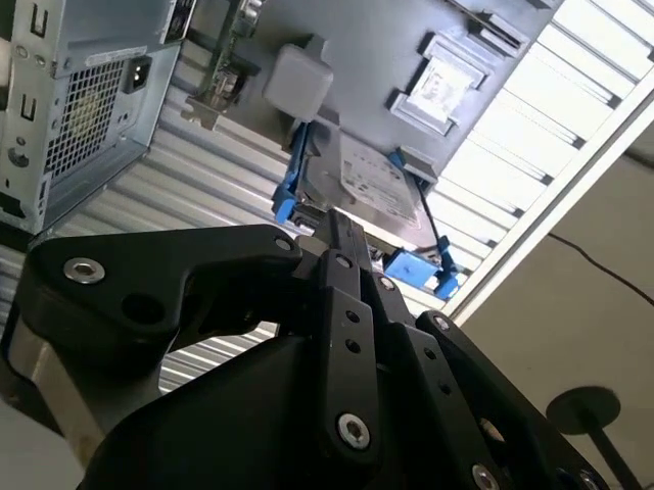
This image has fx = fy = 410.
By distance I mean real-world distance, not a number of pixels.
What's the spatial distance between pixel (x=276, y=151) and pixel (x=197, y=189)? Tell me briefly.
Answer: Estimated: 3.4 in.
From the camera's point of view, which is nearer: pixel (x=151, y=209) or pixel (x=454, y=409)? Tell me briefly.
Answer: The nearer one is pixel (x=454, y=409).
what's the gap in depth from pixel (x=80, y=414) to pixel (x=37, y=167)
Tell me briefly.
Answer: I'd say 5.1 in.
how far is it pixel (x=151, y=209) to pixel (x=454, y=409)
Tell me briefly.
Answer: Around 14.8 in.
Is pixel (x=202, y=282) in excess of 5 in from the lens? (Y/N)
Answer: N.
